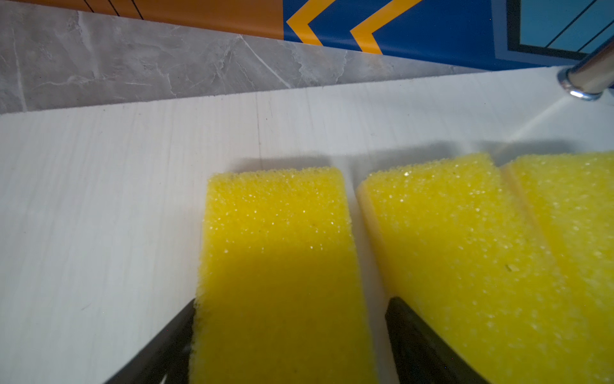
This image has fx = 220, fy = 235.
Compute the distance between the fingertips and the narrow yellow sponge at pixel (553,184).
(1) 0.137 metres
(2) 0.083 metres
1
